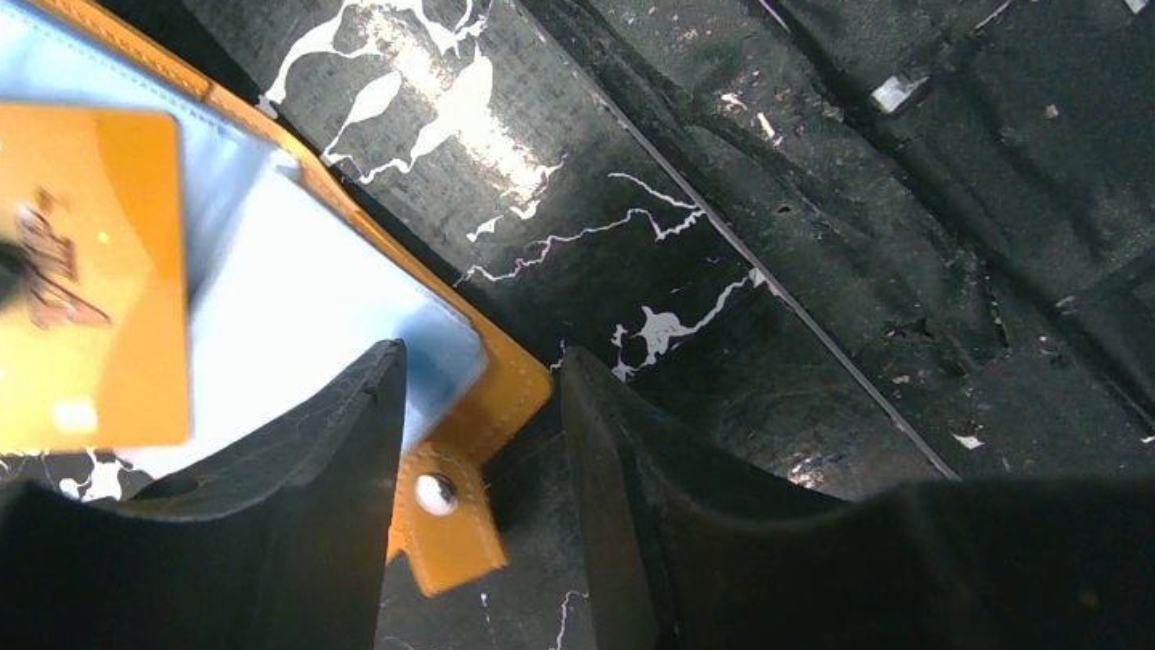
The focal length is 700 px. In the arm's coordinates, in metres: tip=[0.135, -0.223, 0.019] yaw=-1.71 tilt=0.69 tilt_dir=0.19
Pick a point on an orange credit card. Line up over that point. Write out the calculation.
Orange credit card: pixel (56, 371)
Going straight down, the gripper lands at: (483, 355)
Error right in the image ≈ -0.096 m
Error up in the image ≈ -0.005 m
Image right, in the arm's axes = (cos(yaw), sin(yaw)) = (cos(-1.71), sin(-1.71)) = (-0.139, -0.990)
Image up, in the arm's axes = (-sin(yaw), cos(yaw)) = (0.990, -0.139)
Move = error right × image right + error up × image up = -0.096 × (-0.139, -0.990) + (-0.005) × (0.990, -0.139) = (0.008, 0.096) m
Target = tip + move = (0.135, -0.223) + (0.008, 0.096) = (0.143, -0.127) m
Distance to move = √(0.008² + 0.096²) = 0.096 m
Already lined up (within 0.02 m)? 0.096 ≥ 0.02, so no
